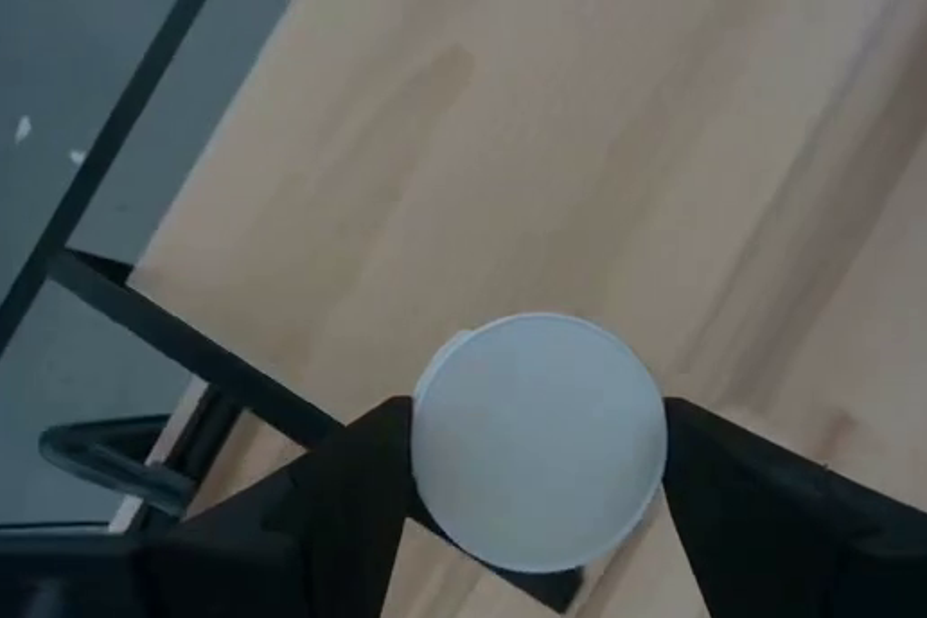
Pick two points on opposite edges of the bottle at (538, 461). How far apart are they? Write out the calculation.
Physical size ≈ 4.3 cm
Endpoints: (538, 313), (538, 573)
Size in pixels = 573 - 313 = 260 px
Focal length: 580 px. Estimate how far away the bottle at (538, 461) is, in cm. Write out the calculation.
Distance from the camera = focal length * physical size / size in pixels = 580 * 4.3 / 260 = 9.6 cm
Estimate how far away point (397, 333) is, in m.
0.205
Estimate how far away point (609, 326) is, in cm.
19.5
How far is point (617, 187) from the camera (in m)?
0.199
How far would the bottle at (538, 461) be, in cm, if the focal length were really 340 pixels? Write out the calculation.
Distance from the camera = focal length * physical size / size in pixels = 340 * 4.3 / 260 = 5.6 cm
